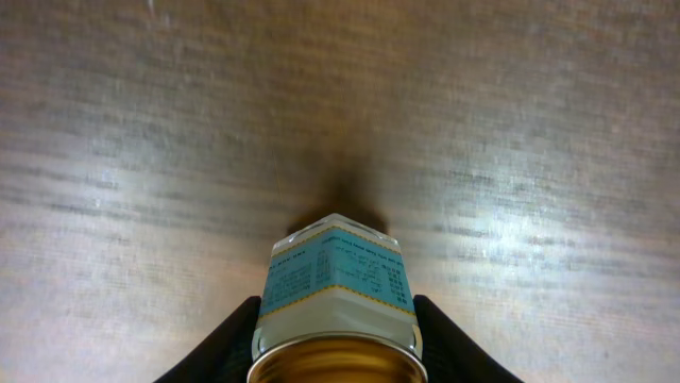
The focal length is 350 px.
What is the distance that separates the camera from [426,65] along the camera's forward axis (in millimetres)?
84

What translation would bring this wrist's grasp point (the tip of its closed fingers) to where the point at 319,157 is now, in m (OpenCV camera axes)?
(-0.005, -0.043, 0.002)

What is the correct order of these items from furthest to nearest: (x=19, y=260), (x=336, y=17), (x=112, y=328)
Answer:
(x=112, y=328) → (x=19, y=260) → (x=336, y=17)

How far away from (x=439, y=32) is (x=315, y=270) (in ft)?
0.21

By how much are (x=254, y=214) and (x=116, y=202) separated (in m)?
0.04

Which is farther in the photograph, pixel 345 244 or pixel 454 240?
pixel 454 240

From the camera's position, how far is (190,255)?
11.8cm

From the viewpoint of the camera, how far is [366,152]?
0.10 metres

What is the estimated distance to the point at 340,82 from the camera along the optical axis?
8.6cm

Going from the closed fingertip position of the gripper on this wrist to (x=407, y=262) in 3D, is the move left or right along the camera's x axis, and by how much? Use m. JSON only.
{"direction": "right", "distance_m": 0.024}

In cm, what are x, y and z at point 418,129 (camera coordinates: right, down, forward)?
(2.1, -1.7, 9.3)

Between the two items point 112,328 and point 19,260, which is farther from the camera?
point 112,328

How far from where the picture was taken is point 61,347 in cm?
14.9

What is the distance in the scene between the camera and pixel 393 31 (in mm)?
80

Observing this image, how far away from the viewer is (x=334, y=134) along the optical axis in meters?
0.09

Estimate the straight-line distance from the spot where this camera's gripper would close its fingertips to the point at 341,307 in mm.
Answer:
25

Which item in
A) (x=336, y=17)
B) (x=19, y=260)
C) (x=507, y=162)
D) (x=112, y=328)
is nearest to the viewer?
(x=336, y=17)

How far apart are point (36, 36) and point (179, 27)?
0.03 m

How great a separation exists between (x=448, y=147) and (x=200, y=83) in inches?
2.66

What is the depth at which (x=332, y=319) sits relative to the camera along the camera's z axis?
0.07 metres

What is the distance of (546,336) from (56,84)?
19.0 centimetres

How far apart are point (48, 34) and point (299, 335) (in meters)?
0.09

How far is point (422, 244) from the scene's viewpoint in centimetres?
11.5

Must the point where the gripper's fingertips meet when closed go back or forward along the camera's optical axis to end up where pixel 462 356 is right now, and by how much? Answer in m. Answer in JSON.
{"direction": "back", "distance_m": 0.034}

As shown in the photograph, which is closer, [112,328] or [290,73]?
[290,73]

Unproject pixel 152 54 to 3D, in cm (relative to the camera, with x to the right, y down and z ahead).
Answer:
(-4.6, -3.3, 8.2)

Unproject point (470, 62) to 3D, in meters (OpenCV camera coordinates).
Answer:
(0.031, -0.032, 0.083)
